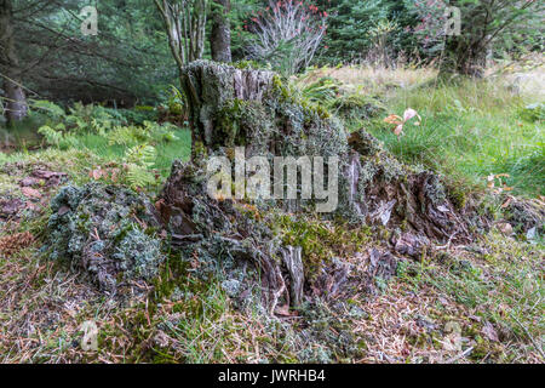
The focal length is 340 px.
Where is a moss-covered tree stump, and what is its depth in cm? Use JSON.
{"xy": [293, 136], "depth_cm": 102.9}
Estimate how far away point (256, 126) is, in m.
0.978
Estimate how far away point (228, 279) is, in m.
0.820
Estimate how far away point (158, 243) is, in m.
0.864
